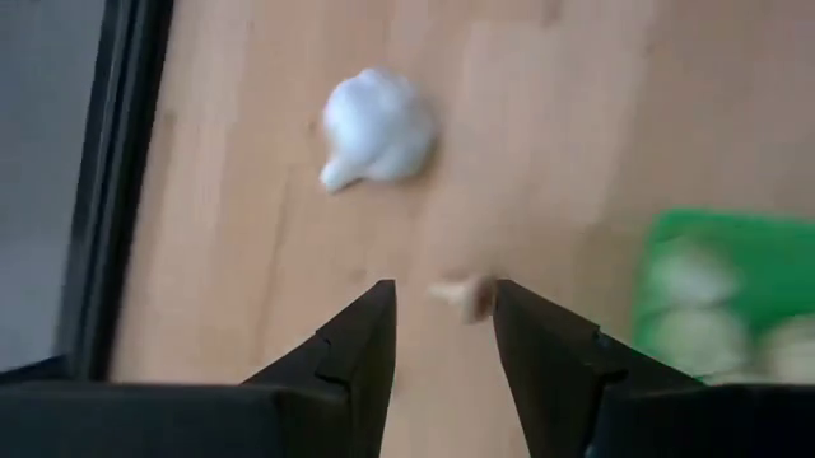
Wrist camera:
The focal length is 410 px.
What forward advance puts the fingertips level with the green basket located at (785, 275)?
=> around 78 millimeters
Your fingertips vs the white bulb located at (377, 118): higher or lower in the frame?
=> lower
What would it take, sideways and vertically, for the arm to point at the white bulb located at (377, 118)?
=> 26 millimeters left, 39 millimeters up
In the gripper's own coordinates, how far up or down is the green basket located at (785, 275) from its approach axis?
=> 29 millimeters down
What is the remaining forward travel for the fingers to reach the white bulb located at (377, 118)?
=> around 106 millimeters
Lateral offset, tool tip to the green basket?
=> 166 millimeters right
